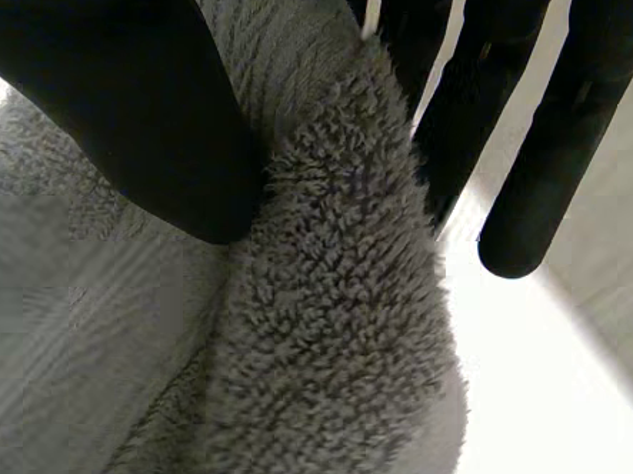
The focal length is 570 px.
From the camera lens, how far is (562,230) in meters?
0.652

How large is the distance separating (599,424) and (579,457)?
0.220 feet

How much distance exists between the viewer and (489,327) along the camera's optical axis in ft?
1.485

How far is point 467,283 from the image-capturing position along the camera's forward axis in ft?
1.584

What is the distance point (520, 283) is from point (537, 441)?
0.205 metres

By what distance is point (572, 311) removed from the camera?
1.919 ft

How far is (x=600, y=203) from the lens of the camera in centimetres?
62.1

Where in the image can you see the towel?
(313,393)

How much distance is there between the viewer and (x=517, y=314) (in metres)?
0.499

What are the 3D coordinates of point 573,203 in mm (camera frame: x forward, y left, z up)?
(643, -299, 39)

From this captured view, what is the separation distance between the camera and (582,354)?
1.726ft

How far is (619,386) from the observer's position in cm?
52.7

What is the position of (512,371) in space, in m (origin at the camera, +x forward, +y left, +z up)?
(0.425, -0.151, -0.104)

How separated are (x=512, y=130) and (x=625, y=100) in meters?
0.135
